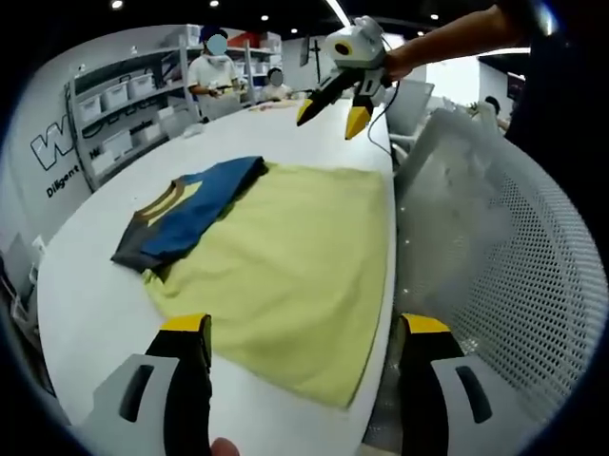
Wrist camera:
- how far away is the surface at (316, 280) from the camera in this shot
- 19.5 centimetres
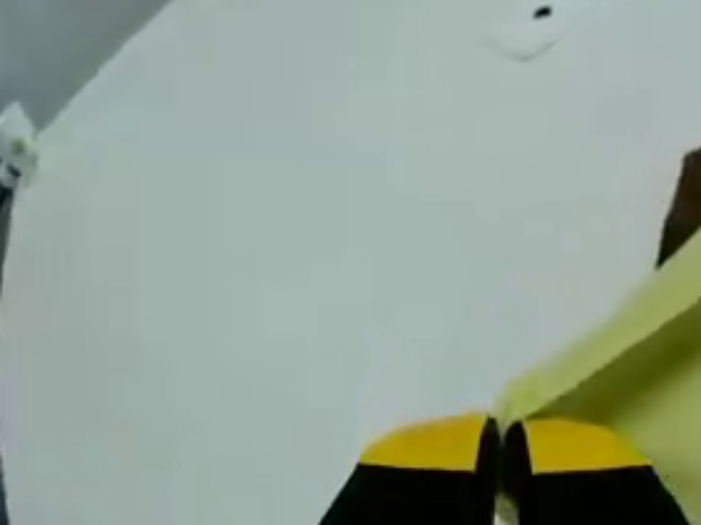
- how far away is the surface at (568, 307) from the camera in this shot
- 16.2 centimetres
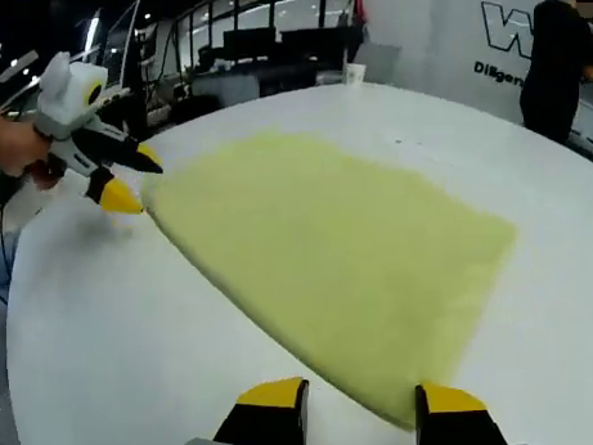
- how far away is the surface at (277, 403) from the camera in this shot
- 8.3 centimetres
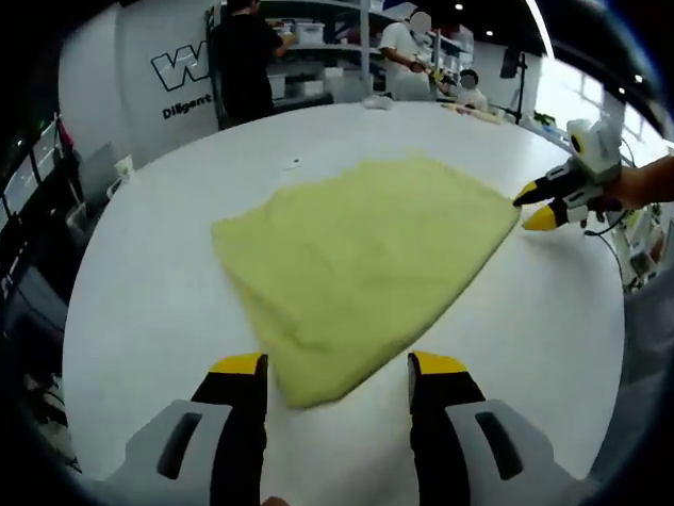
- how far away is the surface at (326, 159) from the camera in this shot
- 37.2 centimetres
